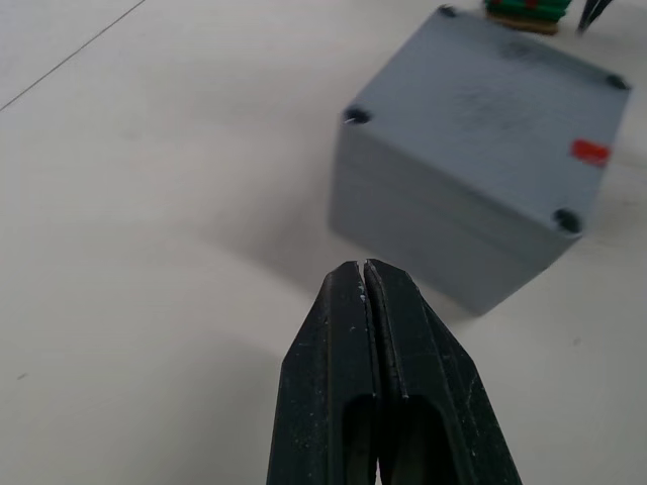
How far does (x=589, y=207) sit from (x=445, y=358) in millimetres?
70

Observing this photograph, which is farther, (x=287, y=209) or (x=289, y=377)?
(x=287, y=209)

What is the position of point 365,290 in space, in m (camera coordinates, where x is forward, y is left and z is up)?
(0.079, -0.008, -0.010)

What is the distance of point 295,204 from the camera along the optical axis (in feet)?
0.492

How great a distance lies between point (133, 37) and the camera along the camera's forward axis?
195 mm

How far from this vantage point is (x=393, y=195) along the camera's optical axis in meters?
0.120

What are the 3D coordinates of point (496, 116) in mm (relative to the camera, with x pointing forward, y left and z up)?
(117, -51, 37)

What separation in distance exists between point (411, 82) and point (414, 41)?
25 millimetres

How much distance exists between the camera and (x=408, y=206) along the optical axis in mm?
120

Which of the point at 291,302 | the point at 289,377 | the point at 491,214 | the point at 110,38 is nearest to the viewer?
the point at 289,377

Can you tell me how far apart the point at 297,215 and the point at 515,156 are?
0.075 metres

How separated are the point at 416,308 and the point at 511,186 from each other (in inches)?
2.12

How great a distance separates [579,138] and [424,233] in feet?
0.173

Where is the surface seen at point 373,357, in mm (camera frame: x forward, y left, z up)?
(62, -8, -18)

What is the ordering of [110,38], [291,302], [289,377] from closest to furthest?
[289,377]
[291,302]
[110,38]

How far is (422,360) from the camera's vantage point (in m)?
0.060

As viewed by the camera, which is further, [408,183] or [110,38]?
[110,38]

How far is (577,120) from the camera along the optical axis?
0.394 ft

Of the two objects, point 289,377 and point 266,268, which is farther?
point 266,268

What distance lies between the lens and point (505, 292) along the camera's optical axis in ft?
0.406

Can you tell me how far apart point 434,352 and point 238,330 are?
76 millimetres

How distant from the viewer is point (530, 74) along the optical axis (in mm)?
128

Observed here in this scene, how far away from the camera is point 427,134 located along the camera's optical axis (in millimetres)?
110
